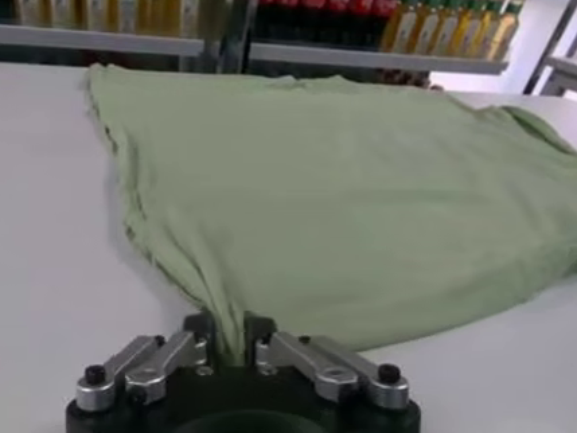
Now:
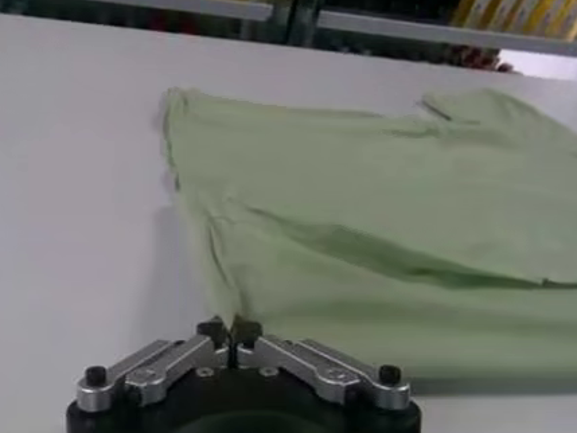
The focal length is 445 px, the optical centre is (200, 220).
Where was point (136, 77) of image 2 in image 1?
[35, 114]
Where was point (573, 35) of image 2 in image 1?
[492, 55]
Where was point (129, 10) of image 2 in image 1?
[60, 53]
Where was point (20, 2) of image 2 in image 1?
out of view
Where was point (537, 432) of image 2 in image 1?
out of view
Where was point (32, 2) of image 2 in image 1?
out of view
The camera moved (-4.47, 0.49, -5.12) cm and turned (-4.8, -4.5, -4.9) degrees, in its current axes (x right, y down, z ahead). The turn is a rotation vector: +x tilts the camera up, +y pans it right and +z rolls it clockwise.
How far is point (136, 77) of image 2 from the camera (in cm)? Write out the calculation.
In image 1: (35, 114)
Lens distortion: small
With the camera's turn undone = (35, 114) rotated by (4.8, 4.5, 4.9) degrees = (81, 65)
Shift in x = 81 - 136 = -55 px
Pixels from centre = 81 - 200 = -119 px
Depth = (focal length * move right - pixels from centre * move ahead) / shift = (445 * (-4.47) - (-119) * (-5.12)) / (-55) = (-1989.15 - 609.28) / (-55) = -2598.43 / (-55) = 47.2 cm
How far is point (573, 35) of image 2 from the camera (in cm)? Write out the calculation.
In image 1: (492, 55)
Lens distortion: small
With the camera's turn undone = (492, 55) rotated by (4.8, 4.5, 4.9) degrees = (573, 30)
Shift in y = 30 - 35 = -5 px, too small to triangulate
Depth by eye: about 127.7 cm
